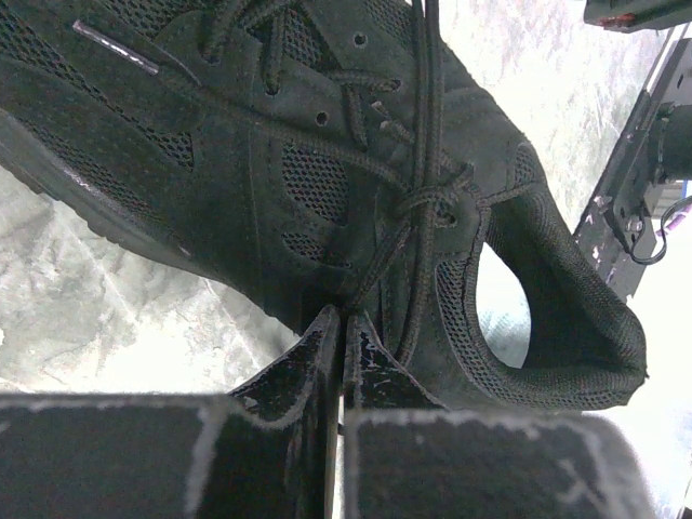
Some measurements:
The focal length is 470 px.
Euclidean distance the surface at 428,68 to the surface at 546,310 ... 4 inches
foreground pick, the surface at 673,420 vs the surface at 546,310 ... The surface at 546,310
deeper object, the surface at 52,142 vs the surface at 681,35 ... The surface at 681,35
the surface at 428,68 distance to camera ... 5 inches
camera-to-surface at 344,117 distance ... 4 inches
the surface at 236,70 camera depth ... 4 inches
